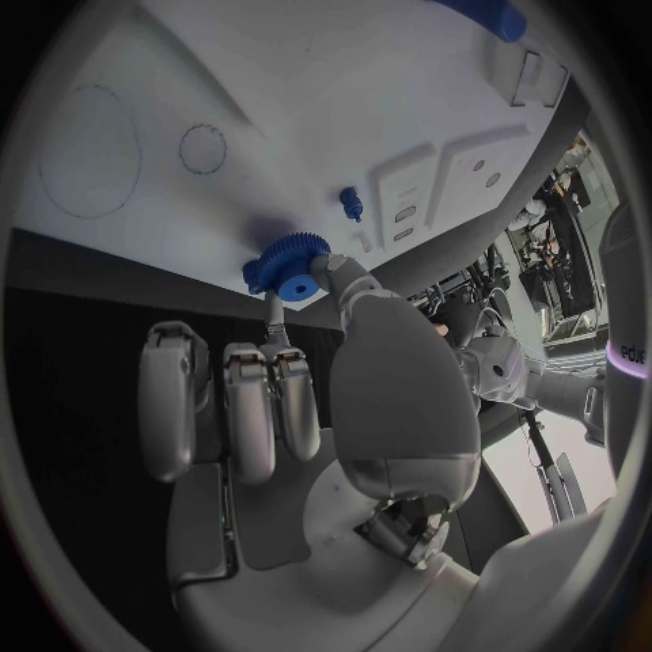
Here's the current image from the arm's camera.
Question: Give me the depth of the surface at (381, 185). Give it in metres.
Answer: 0.112 m

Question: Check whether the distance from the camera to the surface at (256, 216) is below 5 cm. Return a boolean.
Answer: False

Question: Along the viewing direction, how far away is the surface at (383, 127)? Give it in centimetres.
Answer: 7.6 cm

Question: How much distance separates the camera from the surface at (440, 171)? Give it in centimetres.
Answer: 11.2 cm

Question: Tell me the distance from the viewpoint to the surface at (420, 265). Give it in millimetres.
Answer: 339 mm

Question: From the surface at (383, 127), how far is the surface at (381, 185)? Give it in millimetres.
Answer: 38 mm

